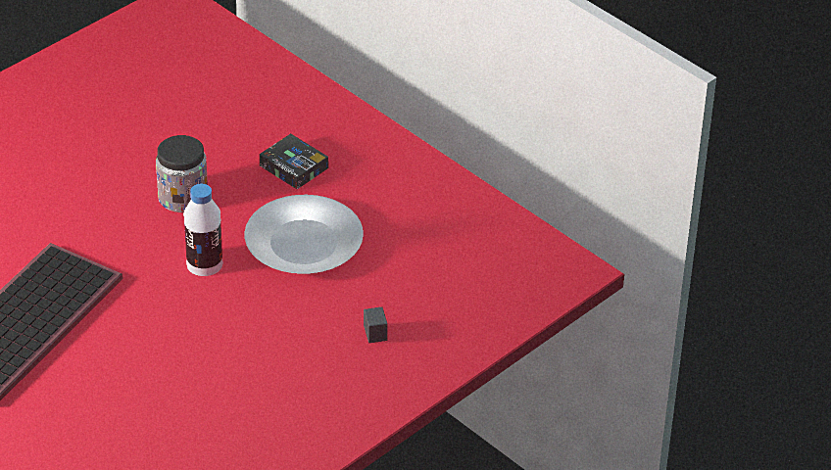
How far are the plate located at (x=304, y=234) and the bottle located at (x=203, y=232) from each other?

0.6 ft.

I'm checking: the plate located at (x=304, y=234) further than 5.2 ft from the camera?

Yes.

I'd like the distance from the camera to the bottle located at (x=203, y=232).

11.5 ft.

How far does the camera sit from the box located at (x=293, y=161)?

12.2 ft.

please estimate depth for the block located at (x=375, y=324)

11.3 ft.

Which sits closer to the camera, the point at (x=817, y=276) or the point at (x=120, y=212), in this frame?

The point at (x=120, y=212).

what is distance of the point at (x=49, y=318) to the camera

11.4 ft.

